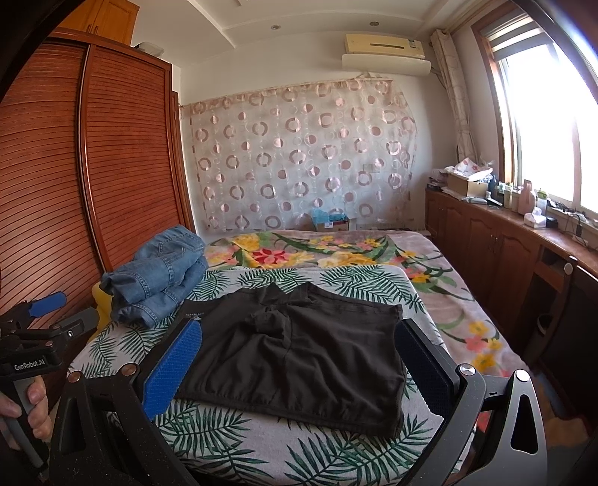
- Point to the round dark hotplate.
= Round dark hotplate not visible
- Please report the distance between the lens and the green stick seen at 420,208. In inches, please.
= No green stick visible
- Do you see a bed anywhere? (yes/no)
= Yes
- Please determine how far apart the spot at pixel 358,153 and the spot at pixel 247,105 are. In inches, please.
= 42.2
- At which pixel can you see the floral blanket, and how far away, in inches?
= 299,254, 46.7 in
